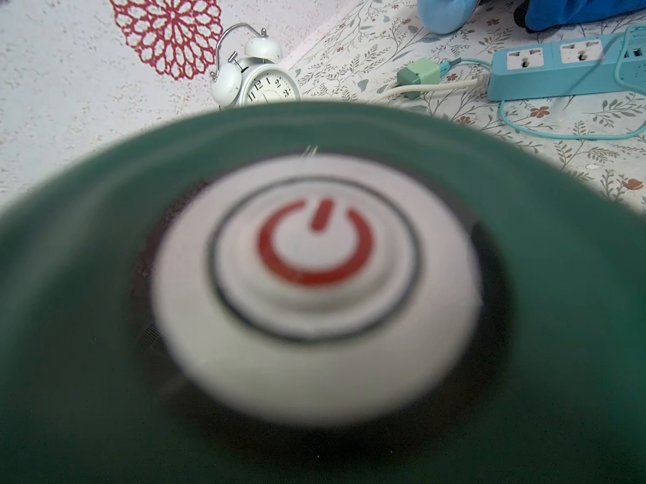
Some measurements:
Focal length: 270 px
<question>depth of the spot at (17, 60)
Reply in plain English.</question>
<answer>Seen from the camera, the spot at (17, 60) lies at a depth of 33.5 centimeters.</answer>
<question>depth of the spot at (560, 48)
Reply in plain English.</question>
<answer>Seen from the camera, the spot at (560, 48) lies at a depth of 29.3 centimeters.</answer>
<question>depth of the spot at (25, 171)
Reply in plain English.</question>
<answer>Seen from the camera, the spot at (25, 171) lies at a depth of 38.3 centimeters.</answer>
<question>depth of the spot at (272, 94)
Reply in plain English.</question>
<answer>Seen from the camera, the spot at (272, 94) lies at a depth of 35.8 centimeters.</answer>
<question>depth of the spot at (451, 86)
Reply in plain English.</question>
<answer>Seen from the camera, the spot at (451, 86) lies at a depth of 36.1 centimeters.</answer>
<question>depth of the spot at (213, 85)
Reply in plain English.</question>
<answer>Seen from the camera, the spot at (213, 85) lies at a depth of 32.9 centimeters.</answer>
